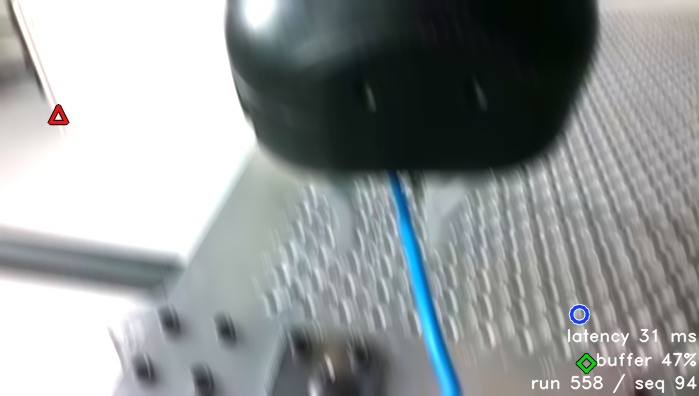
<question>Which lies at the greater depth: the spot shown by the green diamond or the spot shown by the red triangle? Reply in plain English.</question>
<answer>Between the spot shown by the green diamond and the spot shown by the red triangle, the one lying at greater depth is the spot shown by the red triangle.</answer>
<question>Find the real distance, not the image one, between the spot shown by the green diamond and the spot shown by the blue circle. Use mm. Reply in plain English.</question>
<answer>From the spot shown by the green diamond to the spot shown by the blue circle it is 34 millimetres.</answer>
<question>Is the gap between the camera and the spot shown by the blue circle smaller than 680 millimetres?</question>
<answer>Yes</answer>
